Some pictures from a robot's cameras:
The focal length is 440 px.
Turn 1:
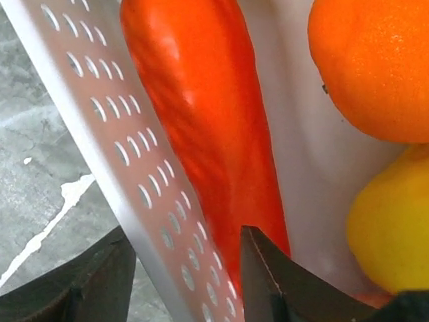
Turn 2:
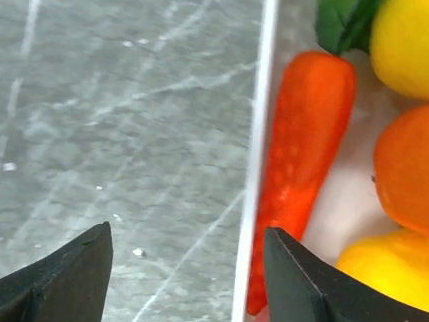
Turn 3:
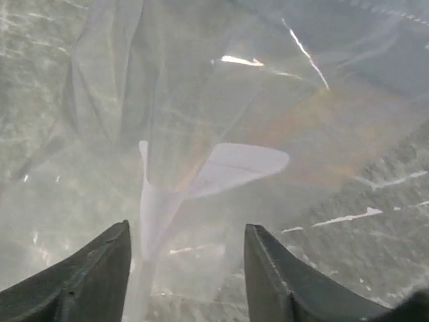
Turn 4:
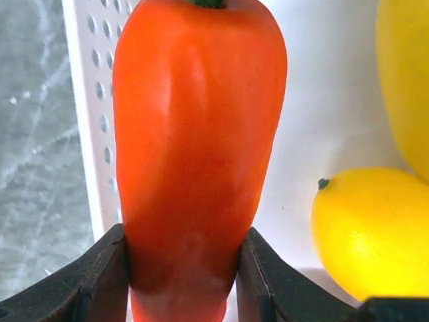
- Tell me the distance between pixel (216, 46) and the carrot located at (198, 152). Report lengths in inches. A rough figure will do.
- 1 in
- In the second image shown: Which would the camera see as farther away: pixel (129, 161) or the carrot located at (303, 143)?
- pixel (129, 161)
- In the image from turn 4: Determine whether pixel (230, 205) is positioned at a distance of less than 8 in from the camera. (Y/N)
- Y
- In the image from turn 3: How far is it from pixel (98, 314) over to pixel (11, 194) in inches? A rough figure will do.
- 13 in
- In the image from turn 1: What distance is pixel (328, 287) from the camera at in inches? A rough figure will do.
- 4 in
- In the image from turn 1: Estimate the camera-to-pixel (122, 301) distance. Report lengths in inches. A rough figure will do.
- 5 in
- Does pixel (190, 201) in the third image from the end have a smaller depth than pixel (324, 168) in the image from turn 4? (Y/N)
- N
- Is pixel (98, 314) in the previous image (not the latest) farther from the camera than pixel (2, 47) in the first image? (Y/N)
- N
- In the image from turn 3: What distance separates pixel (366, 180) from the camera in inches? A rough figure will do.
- 21 in
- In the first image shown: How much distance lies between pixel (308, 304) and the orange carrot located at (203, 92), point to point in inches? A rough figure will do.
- 4 in
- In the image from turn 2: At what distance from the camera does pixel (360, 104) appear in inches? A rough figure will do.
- 11 in
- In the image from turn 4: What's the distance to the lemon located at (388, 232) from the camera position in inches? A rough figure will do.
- 8 in
